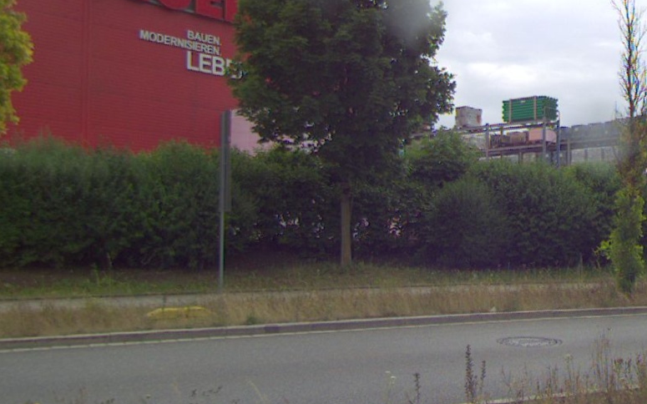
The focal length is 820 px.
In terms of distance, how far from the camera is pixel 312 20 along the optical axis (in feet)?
70.4

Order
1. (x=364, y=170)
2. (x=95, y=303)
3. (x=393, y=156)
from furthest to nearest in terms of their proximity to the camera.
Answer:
(x=364, y=170)
(x=393, y=156)
(x=95, y=303)

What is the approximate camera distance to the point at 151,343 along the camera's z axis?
30.5 ft

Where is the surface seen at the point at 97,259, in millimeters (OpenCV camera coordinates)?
(-4673, 1180, 19170)

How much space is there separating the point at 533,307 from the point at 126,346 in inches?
222

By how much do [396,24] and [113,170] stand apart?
22.3 ft

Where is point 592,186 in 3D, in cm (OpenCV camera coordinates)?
(734, -42, 2166)

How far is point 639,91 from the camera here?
14.0m

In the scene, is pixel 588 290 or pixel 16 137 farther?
pixel 16 137

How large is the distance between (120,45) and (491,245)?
17.5m

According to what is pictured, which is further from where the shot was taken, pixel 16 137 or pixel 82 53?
pixel 82 53

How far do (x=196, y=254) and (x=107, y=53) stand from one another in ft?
48.8

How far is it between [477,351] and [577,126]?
1305 inches

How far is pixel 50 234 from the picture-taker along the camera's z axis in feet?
59.5

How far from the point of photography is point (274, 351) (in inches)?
348

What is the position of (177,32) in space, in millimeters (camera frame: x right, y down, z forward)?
(-5404, -6326, 33987)

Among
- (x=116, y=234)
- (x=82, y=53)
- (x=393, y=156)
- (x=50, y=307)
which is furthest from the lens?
(x=82, y=53)

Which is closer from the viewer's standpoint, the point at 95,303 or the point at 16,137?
the point at 95,303

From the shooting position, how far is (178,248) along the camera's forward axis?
19.1 m

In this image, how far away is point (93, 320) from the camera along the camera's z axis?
1029 centimetres

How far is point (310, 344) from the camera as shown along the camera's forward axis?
9201 millimetres

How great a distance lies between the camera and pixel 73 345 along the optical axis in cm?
922

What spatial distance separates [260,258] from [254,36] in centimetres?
507
